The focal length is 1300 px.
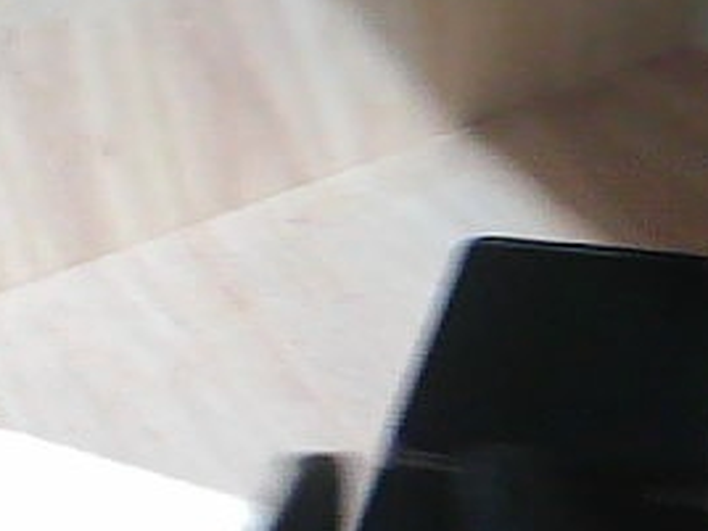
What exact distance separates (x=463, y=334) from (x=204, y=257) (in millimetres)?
86

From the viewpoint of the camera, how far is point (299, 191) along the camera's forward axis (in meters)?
0.395

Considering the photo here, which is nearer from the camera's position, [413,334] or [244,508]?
[244,508]

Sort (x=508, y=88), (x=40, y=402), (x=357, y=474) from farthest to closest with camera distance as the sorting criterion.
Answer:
(x=508, y=88) → (x=40, y=402) → (x=357, y=474)

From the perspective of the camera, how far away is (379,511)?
9.62 inches

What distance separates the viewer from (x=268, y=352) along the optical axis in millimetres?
339

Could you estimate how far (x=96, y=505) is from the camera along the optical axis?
30.0 cm

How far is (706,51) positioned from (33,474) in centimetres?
27.3

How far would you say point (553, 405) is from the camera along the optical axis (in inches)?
12.00

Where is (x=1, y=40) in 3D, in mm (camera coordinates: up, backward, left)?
(56, -325, 87)

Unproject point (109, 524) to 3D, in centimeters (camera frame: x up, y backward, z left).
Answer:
(-5.8, -29.6, 5.4)

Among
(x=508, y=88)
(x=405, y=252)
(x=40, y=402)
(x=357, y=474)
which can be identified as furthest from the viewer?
(x=508, y=88)

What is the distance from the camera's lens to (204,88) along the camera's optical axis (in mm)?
360

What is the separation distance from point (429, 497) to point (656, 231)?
0.155 metres

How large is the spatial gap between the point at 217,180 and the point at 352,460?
108 mm

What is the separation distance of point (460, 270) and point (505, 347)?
0.107ft

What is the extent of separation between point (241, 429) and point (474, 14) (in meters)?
0.152

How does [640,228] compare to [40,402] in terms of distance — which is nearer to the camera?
[40,402]

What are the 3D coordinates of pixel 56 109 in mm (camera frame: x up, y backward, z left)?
(41, -342, 77)

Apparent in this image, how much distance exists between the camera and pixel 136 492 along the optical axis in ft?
0.993

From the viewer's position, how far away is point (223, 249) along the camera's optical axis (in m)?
0.375

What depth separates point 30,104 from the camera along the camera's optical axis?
338 millimetres

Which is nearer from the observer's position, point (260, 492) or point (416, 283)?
point (260, 492)
